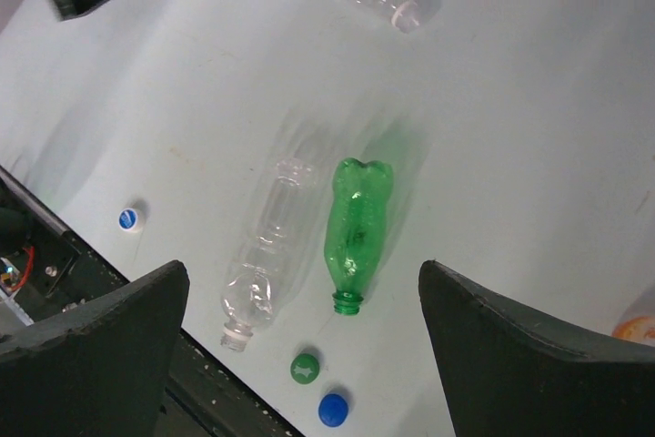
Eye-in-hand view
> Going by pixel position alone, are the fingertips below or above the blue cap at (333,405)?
above
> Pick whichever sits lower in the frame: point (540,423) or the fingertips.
point (540,423)
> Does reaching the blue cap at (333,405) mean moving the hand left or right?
right
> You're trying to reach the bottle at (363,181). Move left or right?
right
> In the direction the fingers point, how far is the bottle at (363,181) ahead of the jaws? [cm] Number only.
18.9
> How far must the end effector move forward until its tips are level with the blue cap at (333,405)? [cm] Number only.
2.5
